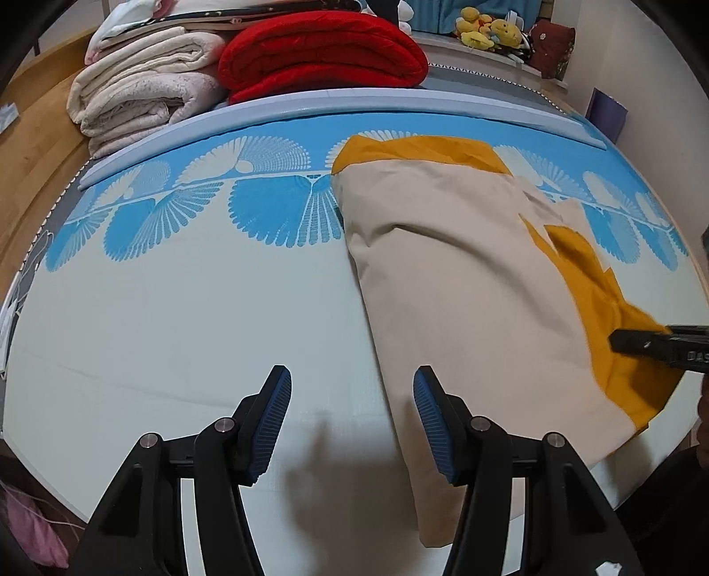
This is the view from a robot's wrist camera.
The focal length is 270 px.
- Estimate how far pixel x=246, y=300 lies from pixel x=359, y=84 in the physical scene. In cm, please.
= 67.2
- Range to pixel x=134, y=423 in cm?
= 20.7
- How far away from the viewer does pixel x=246, y=300 sit in cm?
= 28.0
- Which is farther from the spot the photo was taken from, pixel x=469, y=91 or pixel x=359, y=84?
= pixel x=469, y=91
- Tell me the distance between the camera and pixel x=419, y=266. In cm, please.
= 20.8
- Checking: how far is pixel x=299, y=120 from my camera right now in cm?
= 50.5
- What depth does the camera see pixel x=303, y=400 at in cm?
= 22.7
